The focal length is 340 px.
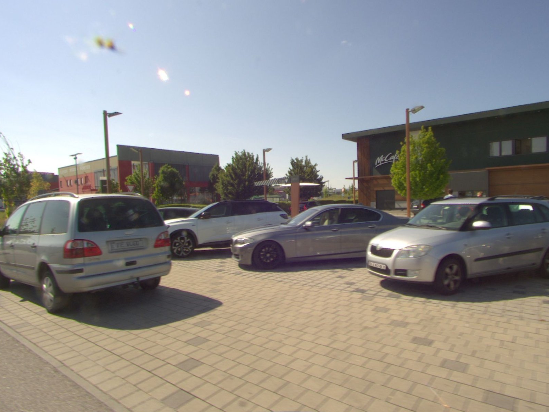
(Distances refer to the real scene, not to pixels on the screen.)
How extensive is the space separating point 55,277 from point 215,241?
5.53 meters

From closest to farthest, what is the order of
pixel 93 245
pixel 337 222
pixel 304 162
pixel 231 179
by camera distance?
1. pixel 93 245
2. pixel 337 222
3. pixel 231 179
4. pixel 304 162

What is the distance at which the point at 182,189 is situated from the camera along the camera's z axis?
71751 millimetres

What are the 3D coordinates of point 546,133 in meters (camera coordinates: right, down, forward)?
(25.10, -6.41, 30.21)

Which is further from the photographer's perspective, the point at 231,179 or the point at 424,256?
the point at 231,179

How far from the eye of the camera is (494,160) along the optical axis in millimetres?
32890

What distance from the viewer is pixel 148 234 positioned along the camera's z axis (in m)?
5.56

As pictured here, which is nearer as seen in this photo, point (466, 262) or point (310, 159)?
point (466, 262)

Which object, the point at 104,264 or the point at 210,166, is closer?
the point at 104,264

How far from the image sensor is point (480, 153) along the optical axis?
111 feet

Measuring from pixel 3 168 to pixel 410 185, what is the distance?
22397 mm

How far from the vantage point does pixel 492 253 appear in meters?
5.40

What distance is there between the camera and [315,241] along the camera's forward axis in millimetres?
7952

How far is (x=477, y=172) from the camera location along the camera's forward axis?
108 ft

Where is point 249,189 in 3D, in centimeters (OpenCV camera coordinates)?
(-231, -154, 3211)

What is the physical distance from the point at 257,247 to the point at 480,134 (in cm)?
3455

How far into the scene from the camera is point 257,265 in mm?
8292

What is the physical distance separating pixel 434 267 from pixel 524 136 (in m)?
34.6

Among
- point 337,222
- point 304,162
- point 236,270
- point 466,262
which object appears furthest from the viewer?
point 304,162

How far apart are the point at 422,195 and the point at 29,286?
1684cm

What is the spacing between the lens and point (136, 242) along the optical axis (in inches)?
212

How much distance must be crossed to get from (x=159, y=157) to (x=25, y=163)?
4888 cm

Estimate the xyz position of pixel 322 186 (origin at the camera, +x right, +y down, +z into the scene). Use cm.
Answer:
(594, -230, 4116)
